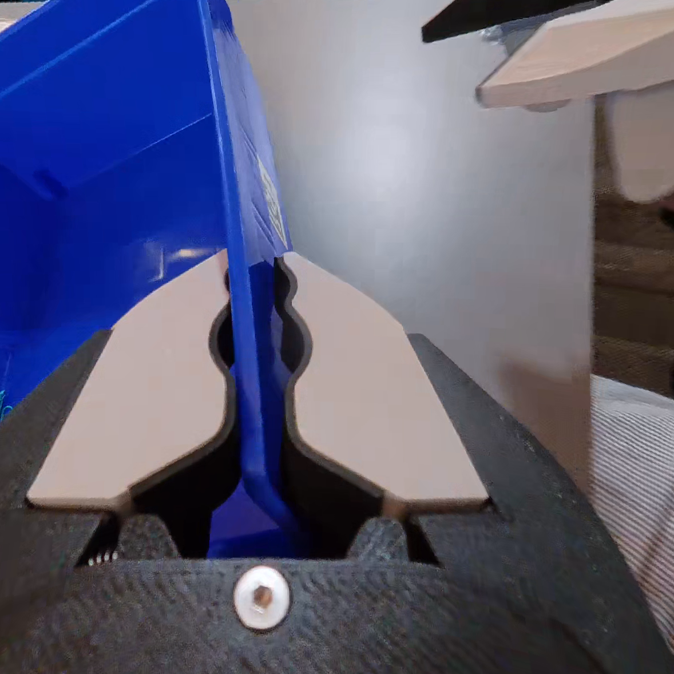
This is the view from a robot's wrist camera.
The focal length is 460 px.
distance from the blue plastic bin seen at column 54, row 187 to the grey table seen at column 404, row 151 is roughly 252 millimetres
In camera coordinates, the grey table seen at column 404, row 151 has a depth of 315 millimetres.
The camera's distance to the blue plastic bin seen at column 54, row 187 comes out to 298 millimetres.
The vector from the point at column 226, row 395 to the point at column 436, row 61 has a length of 379 millimetres.
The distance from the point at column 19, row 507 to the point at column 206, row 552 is 73 millimetres.
